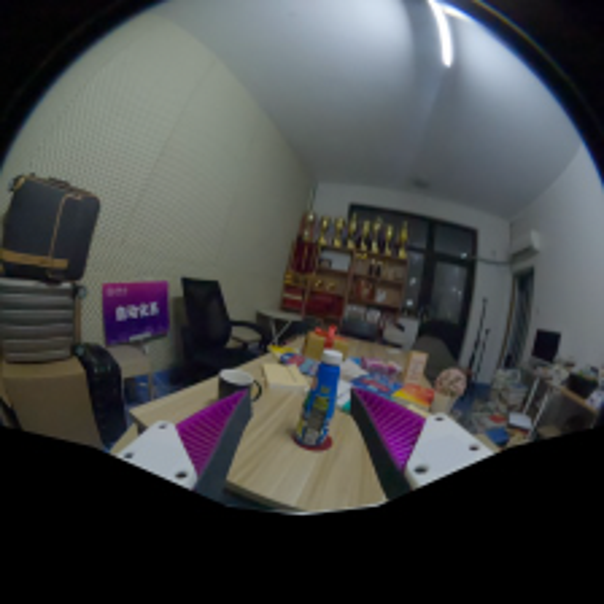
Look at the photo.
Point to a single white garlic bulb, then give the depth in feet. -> can't see any single white garlic bulb
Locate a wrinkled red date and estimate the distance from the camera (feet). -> wrinkled red date not visible
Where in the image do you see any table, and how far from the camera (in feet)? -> 284,465, 1.2 feet
